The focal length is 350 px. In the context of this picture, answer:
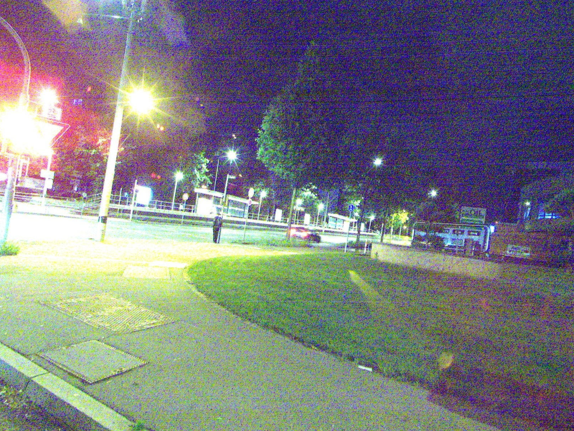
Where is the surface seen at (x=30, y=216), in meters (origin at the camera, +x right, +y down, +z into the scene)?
(-14.80, 0.07, 20.21)

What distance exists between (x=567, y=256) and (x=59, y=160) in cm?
5333

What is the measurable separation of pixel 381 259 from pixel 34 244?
1047cm

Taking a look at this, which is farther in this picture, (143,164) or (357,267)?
(143,164)

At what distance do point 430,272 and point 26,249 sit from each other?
10.0 m

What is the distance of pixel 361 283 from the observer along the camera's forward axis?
6456 mm

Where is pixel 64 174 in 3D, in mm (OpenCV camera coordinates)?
(-30567, -5357, 48214)

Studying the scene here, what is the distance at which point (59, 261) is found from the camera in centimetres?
813

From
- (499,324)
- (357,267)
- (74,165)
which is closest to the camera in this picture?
(499,324)

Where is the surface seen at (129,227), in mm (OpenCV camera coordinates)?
(-10377, 747, 23185)

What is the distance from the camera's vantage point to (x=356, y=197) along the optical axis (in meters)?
37.9

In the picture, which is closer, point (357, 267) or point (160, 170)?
point (357, 267)

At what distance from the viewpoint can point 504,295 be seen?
6.07 m

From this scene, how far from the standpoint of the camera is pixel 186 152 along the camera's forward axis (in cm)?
5506

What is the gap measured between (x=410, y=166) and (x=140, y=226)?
1268 inches

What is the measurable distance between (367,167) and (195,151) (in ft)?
97.9

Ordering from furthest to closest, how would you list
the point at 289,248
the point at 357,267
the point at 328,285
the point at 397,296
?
the point at 289,248 → the point at 357,267 → the point at 328,285 → the point at 397,296

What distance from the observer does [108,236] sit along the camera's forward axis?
16.5 metres

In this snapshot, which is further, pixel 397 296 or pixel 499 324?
pixel 397 296

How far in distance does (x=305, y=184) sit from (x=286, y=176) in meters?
3.30

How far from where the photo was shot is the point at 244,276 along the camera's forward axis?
747cm

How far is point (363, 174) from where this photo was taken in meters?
34.5

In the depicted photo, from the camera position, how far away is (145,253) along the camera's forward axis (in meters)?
11.1
